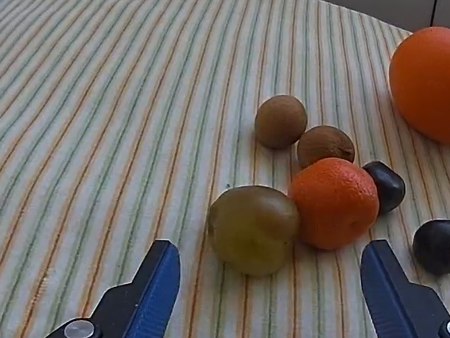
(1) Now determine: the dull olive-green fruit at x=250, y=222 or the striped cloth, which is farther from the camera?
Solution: the striped cloth
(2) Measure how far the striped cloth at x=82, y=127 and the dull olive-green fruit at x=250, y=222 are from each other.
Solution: 9.7 cm
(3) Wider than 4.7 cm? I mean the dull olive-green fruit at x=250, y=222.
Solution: no
